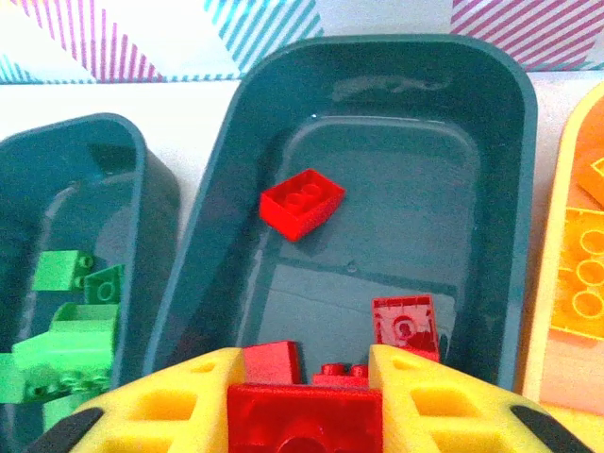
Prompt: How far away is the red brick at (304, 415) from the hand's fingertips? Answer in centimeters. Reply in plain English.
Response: The gap is 2.3 centimeters.

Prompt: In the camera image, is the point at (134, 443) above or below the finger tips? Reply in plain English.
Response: In the camera image, the point at (134, 443) is below the finger tips.

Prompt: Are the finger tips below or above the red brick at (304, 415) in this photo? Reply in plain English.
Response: In the photo, the finger tips are above the red brick at (304, 415).

